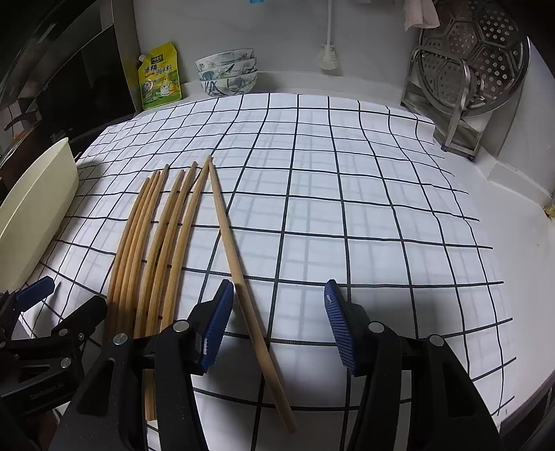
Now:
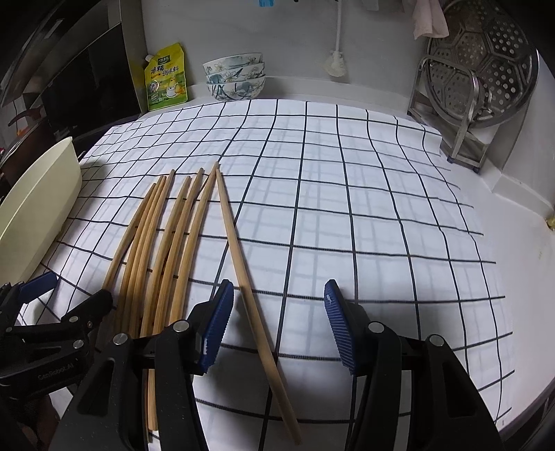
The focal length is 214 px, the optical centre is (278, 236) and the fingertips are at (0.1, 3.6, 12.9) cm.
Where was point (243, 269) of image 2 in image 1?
[236, 257]
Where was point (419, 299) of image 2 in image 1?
[414, 283]
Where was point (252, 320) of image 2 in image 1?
[244, 307]
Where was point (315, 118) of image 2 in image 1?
[307, 110]
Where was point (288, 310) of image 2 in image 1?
[280, 295]
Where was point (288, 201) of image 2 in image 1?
[280, 189]
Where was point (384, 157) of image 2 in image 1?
[376, 146]
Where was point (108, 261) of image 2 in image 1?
[104, 255]
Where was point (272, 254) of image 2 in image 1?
[264, 241]
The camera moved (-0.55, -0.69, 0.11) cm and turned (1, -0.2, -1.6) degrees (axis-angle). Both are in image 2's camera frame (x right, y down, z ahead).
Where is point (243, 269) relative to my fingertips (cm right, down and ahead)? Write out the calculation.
In image 1: (236, 257)
Lens distortion: small
Without the rotation = (236, 257) rotated by (-1, 0.2, 1.6) degrees = (236, 260)
Parallax in y = 260 - 269 = -9 px, too small to triangulate
Depth ~ 14.0 cm
Right of the camera = (x - centre x) * depth / focal length = (243 - 278) * 14.0 / 214 = -2.3 cm
Down from the camera = (y - centre y) * depth / focal length = (269 - 236) * 14.0 / 214 = 2.2 cm
From the fingertips = (right, down, depth) - fingertips = (-2.3, 2.2, 14.0) - (0.1, 3.6, 12.9) = (-2.4, -1.4, 1.1) cm
Would closing now pinch that exact spot? maybe
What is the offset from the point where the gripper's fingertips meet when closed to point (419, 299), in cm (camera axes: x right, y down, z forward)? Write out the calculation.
In image 1: (414, 283)
Lens distortion: too large to triangulate
Depth ~ 12.3 cm
Right of the camera ~ 10.0 cm
Down from the camera ~ 4.5 cm
From the fingertips = (right, down, depth) - fingertips = (10.0, 4.5, 12.3) - (0.1, 3.6, 12.9) = (9.9, 0.9, -0.6) cm
Would closing now pinch that exact spot? no
